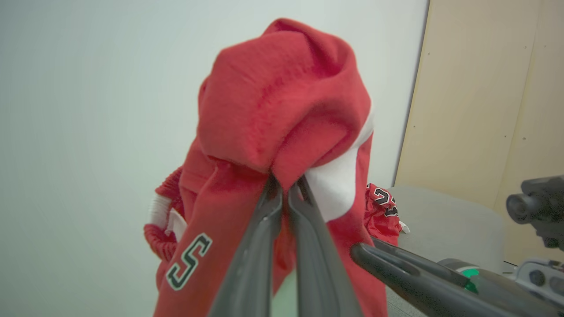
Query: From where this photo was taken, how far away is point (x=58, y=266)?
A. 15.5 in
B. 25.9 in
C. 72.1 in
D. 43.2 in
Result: A. 15.5 in
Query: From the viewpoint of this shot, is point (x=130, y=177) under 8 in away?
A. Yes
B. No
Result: B. No
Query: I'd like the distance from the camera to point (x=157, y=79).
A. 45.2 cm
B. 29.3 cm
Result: A. 45.2 cm
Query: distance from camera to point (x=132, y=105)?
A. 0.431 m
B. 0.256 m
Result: A. 0.431 m
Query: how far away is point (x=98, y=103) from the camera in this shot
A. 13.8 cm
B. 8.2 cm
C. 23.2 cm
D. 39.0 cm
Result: D. 39.0 cm
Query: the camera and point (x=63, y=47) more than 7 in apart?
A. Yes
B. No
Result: A. Yes
